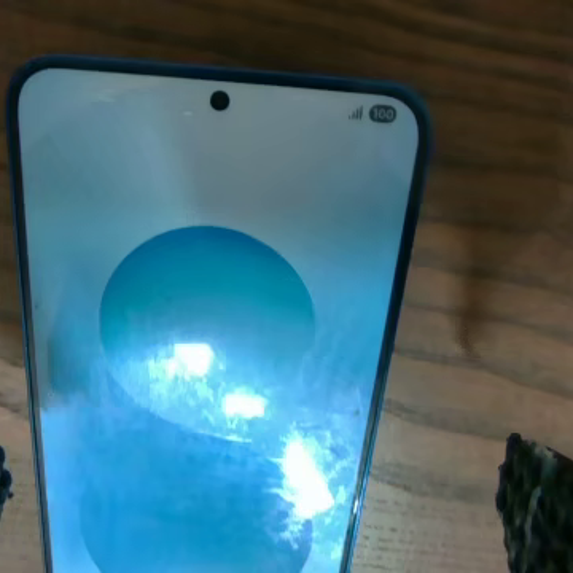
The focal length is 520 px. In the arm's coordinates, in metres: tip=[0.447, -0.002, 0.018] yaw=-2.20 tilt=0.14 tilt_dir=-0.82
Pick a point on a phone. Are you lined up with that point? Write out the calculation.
Phone: at (217, 183)
Spot straight below the gripper: (248, 420)
Offset right in the picture: about -0.006 m
Offset up in the picture: about 0.050 m
Picture right, in the arm's axes = (cos(yaw), sin(yaw)) = (cos(-2.20), sin(-2.20)) = (-0.589, -0.808)
Picture up, in the arm's axes = (-sin(yaw), cos(yaw)) = (0.808, -0.589)
Move = offset right * picture right + offset up * picture up = -0.006 * (-0.589, -0.808) + 0.050 * (0.808, -0.589) = (0.044, -0.025) m
Target = tip + move = (0.447, -0.002) + (0.044, -0.025) = (0.491, -0.027) m
Length of the move = sqrt(0.044^2 + (-0.025)^2) = 0.051 m
Lined up (within 0.02 m)? 0.051 >= 0.02, so no
